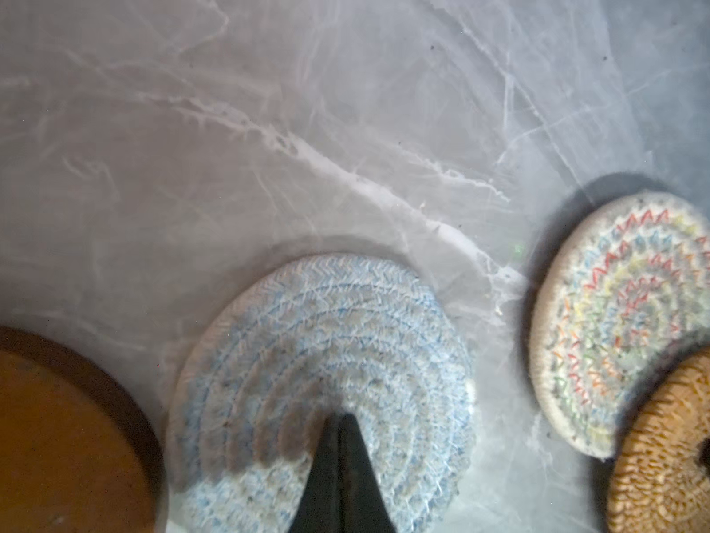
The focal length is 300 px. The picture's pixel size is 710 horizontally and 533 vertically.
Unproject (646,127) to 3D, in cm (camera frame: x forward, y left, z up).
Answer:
(13.0, -12.2, 5.5)

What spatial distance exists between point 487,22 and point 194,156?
10.9cm

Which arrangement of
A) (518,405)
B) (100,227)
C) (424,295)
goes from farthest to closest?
(518,405) > (424,295) > (100,227)

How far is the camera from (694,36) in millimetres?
132

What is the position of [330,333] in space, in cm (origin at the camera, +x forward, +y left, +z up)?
(9.5, 0.8, -2.0)

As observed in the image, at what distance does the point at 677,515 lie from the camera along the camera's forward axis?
14.3 cm

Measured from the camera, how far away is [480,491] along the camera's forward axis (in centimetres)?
12.5

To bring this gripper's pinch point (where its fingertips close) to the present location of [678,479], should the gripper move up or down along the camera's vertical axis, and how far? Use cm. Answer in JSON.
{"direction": "down", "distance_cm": 3.7}

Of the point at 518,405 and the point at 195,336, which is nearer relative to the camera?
the point at 195,336

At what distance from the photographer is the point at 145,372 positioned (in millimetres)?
86

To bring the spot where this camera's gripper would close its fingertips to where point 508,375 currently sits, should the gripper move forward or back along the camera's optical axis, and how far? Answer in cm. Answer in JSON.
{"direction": "forward", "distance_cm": 2.8}

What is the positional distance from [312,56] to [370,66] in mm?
19

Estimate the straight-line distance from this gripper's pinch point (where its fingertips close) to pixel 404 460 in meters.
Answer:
0.03

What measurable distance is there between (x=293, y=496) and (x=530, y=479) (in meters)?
0.10

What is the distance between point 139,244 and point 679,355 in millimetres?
218

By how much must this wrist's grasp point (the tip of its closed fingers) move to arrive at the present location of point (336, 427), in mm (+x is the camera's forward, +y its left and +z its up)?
(-7, 0, 5)

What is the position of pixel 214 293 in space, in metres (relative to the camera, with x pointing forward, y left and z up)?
(0.090, 0.043, -0.008)

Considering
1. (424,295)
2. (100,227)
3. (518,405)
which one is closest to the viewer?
(100,227)

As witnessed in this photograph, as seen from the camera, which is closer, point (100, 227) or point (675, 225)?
point (100, 227)

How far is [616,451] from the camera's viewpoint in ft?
0.43

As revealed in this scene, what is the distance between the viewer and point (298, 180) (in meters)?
0.09

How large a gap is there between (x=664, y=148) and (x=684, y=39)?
0.139 feet

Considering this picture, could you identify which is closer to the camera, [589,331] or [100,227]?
[100,227]

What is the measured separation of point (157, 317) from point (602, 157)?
17.3 cm

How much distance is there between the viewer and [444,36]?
0.336ft

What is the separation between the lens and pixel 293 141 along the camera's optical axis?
9.2 cm

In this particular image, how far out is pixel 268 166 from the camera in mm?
91
